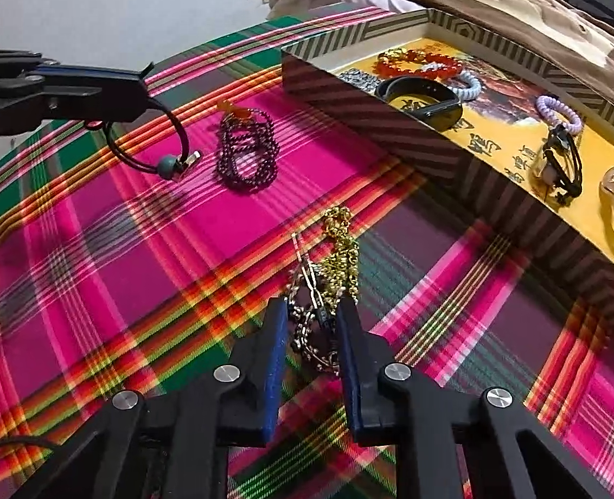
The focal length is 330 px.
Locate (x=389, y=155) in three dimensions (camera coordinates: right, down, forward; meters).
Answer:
(0.051, -0.057, 0.193)

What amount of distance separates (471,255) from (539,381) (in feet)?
0.238

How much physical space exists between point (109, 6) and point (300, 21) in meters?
1.024

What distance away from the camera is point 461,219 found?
0.166m

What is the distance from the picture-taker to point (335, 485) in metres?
0.100

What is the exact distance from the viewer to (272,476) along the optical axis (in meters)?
0.102

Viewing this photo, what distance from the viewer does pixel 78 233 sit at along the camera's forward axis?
0.160 meters

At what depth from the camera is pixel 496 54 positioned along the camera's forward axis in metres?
0.269

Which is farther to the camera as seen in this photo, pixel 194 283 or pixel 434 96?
pixel 434 96

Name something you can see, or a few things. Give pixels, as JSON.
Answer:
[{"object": "silver chain", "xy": [310, 295]}, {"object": "black cord bracelet", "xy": [147, 144]}, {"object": "gold chain", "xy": [340, 252]}]

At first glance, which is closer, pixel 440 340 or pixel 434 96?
pixel 440 340

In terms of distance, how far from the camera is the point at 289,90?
0.228 meters

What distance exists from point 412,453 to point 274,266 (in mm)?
109

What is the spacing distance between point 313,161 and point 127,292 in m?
0.124

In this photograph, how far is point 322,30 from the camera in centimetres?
30.9

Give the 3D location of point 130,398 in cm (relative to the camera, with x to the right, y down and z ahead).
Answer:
(-4.3, 3.7, 6.8)

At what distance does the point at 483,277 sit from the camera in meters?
0.147

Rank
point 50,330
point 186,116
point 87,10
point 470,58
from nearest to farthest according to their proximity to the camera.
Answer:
point 50,330 → point 186,116 → point 470,58 → point 87,10
